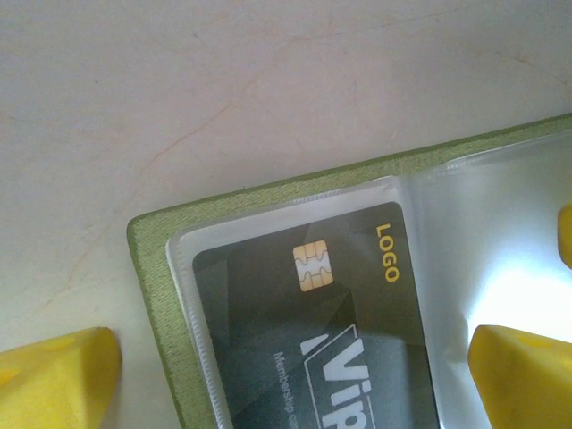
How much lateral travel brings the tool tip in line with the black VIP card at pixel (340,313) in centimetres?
1.2 centimeters to the right
